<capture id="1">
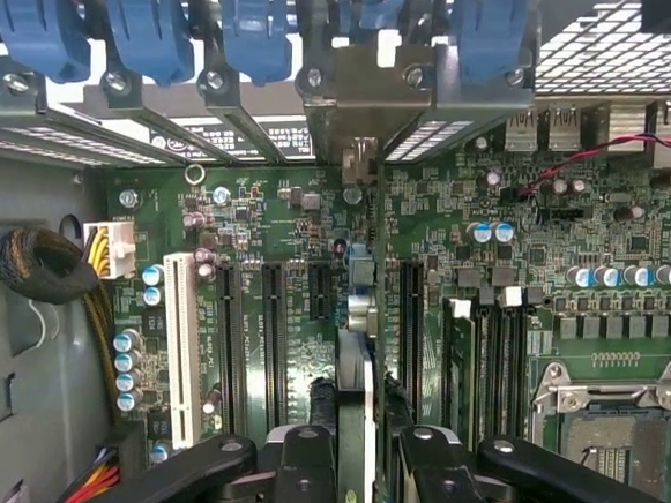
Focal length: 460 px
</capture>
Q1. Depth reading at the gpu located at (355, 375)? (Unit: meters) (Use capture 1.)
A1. It's roughly 0.138 metres from the lens.

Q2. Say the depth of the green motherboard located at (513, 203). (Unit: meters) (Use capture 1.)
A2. It's about 0.203 metres away.

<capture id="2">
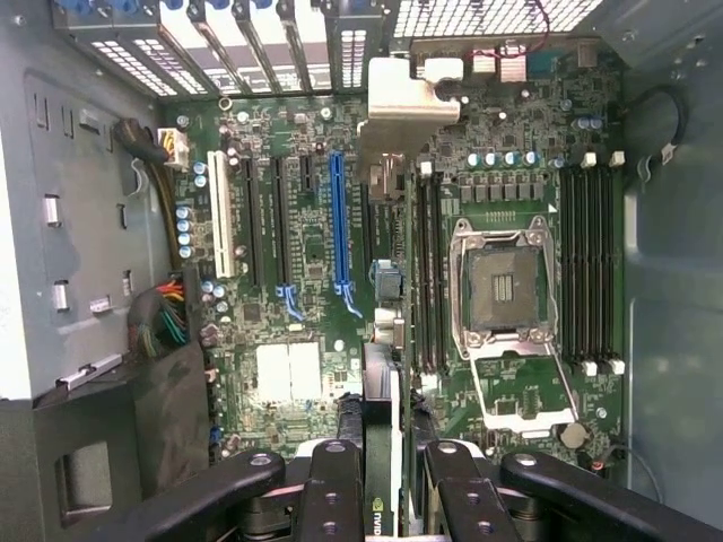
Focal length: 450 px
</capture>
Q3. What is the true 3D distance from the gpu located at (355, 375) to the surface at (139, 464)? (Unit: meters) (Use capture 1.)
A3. It comes to 0.124 metres.

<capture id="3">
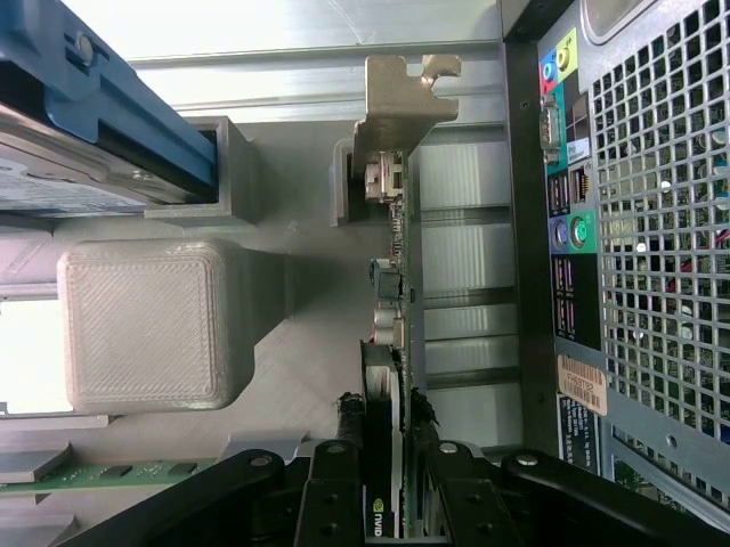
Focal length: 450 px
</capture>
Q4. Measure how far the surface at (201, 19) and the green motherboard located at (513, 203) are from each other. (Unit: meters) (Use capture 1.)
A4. 0.158 metres

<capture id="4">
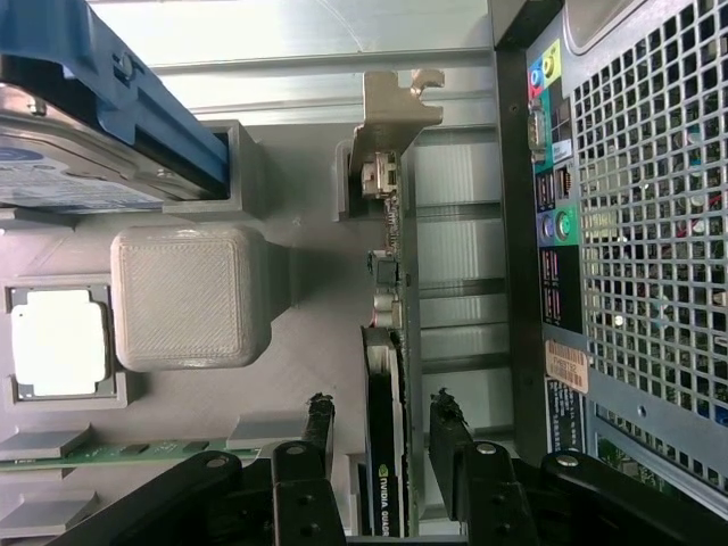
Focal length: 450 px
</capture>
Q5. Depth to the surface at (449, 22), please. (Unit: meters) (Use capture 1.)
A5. Roughly 0.087 metres.

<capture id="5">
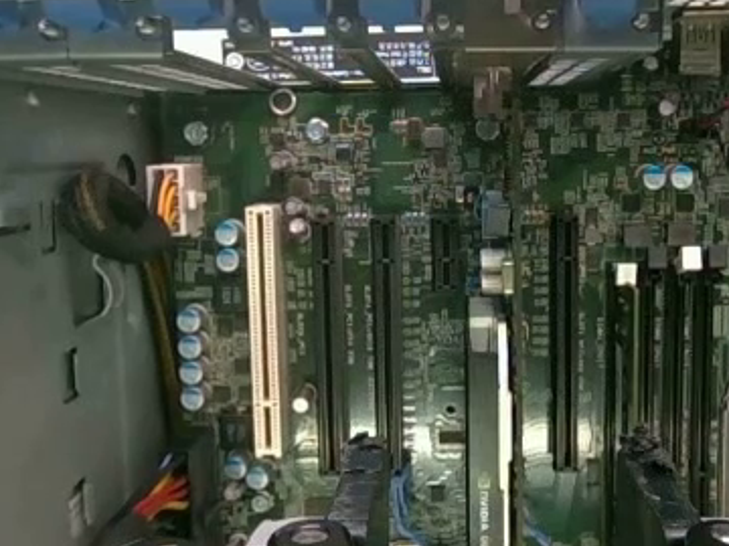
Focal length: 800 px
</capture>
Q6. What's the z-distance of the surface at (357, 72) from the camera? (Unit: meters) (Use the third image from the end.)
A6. 0.214 metres, roughly.

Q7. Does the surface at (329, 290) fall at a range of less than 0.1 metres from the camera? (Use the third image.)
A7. No

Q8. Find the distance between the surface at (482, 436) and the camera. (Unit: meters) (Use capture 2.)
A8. Roughly 0.331 metres from the viewpoint.

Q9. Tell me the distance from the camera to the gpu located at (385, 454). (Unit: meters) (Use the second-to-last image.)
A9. Looks like 0.154 metres.

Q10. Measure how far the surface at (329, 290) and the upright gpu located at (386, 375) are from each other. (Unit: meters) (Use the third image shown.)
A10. Estimated: 0.077 metres.

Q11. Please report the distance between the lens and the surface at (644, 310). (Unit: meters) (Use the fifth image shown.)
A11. 0.267 metres.

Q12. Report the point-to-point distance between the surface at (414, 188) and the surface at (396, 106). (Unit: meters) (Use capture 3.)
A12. 0.125 metres or so.

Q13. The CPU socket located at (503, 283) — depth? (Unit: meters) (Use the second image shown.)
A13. I'd estimate 0.322 metres.

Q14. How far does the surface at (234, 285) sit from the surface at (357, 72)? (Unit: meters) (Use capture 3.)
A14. I'd say 0.172 metres.

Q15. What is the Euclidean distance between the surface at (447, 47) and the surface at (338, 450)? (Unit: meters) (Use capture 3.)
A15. The distance is about 0.193 metres.

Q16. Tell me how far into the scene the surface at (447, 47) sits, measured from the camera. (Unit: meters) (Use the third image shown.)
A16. Around 0.215 metres.

